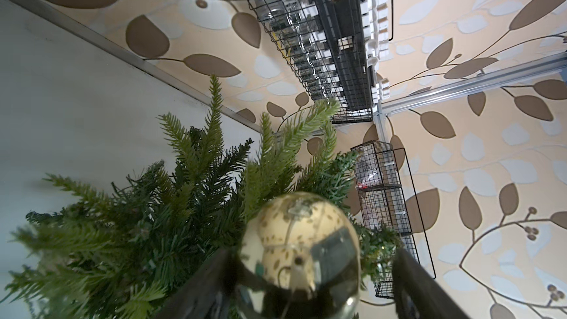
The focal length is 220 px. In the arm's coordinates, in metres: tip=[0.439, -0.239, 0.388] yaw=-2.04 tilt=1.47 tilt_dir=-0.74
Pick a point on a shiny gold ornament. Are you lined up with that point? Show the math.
Shiny gold ornament: at (302, 256)
Going straight down, the gripper lands at: (131, 287)
Offset right in the image ~ -0.028 m (measured parallel to the ground, though from here the point appears right of the landing spot)
Offset up in the image ~ -0.009 m (measured parallel to the ground, though from here the point appears above the landing spot)
Image right, in the arm's axes = (cos(yaw), sin(yaw)) = (cos(-2.04), sin(-2.04)) = (-0.452, -0.892)
Image up, in the arm's axes = (-sin(yaw), cos(yaw)) = (0.892, -0.452)
Move = offset right * image right + offset up * image up = -0.028 * (-0.452, -0.892) + (-0.009) * (0.892, -0.452) = (0.005, 0.029) m
Target = tip + move = (0.439, -0.239) + (0.005, 0.029) = (0.444, -0.210) m
Distance to move = sqrt(0.005**2 + 0.029**2) = 0.029 m
Lined up (within 0.02 m)? 0.029 >= 0.02, so no
